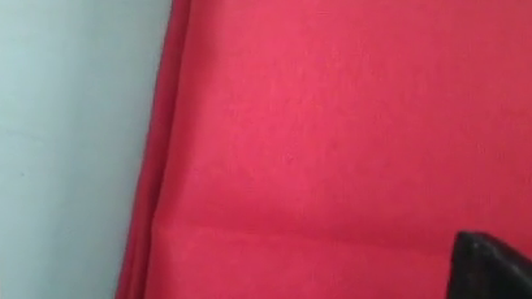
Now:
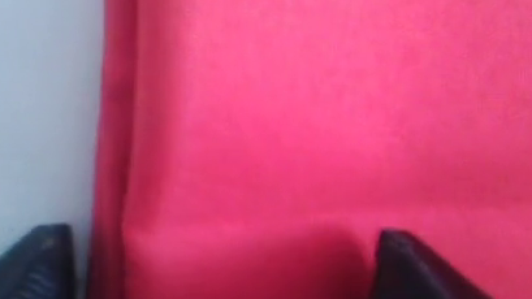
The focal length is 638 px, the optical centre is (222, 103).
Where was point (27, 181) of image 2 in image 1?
[98, 207]
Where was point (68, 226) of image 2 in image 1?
moved
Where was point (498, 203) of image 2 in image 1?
[389, 249]
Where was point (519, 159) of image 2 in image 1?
[403, 221]
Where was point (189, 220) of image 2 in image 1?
[195, 235]
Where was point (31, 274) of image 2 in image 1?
on the gripper
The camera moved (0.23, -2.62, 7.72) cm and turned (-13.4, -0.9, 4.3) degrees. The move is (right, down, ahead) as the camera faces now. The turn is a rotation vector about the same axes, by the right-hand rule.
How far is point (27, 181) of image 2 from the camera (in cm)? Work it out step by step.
In image 1: (98, 207)
Lens distortion: small
Corrected for the turn = (98, 207) rotated by (13.4, 0.9, -4.3) degrees = (112, 65)
Parallax in y = 65 - 181 = -116 px
Pixels from centre = 65 - 103 = -38 px
Depth = (focal length * move down - pixels from centre * move ahead) / parallax = (638 * (-2.62) - (-38) * 7.72) / (-116) = (-1671.56 - (-293.36)) / (-116) = -1378.2 / (-116) = 11.9 cm
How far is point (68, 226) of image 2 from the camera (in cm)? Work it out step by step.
In image 1: it moved, so can't triangulate
Depth: about 11.8 cm
